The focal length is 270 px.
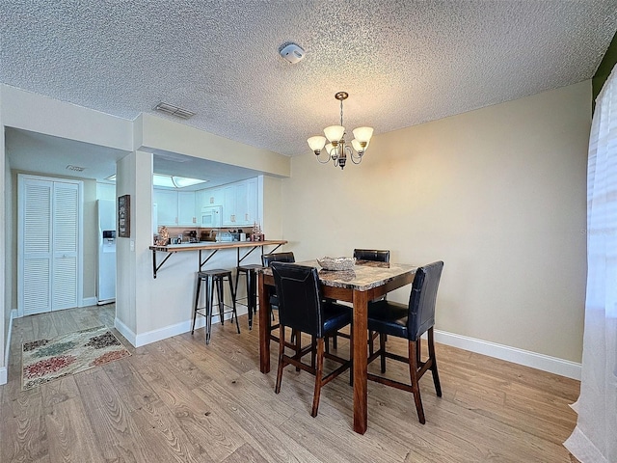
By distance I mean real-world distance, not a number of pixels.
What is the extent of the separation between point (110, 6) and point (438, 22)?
5.96 ft

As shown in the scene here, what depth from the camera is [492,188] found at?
267 cm

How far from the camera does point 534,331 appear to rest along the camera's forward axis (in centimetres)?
247

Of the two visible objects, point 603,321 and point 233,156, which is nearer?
point 603,321

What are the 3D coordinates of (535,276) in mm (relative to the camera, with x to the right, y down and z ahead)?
(2054, 406, 2473)

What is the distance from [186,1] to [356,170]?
258cm

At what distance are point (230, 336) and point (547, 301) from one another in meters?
3.20

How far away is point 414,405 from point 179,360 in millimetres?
2118

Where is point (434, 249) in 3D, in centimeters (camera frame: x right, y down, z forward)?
(139, 20, 302)

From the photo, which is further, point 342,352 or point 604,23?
point 342,352

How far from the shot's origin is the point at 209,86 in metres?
2.29

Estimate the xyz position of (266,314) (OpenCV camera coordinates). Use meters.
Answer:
(-0.37, 0.74, 2.42)

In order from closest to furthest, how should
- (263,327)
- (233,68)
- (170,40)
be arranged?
(170,40), (233,68), (263,327)

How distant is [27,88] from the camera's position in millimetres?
2289

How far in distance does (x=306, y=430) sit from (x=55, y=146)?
3.53 m

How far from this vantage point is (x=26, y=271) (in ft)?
13.1

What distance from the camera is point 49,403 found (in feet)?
6.52

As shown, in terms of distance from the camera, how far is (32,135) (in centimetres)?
250

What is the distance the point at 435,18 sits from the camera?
1.56m

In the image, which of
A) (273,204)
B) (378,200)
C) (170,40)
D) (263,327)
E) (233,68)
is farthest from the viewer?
(273,204)

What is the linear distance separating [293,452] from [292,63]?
248 centimetres

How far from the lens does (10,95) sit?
227cm

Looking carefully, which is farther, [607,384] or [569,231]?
[569,231]
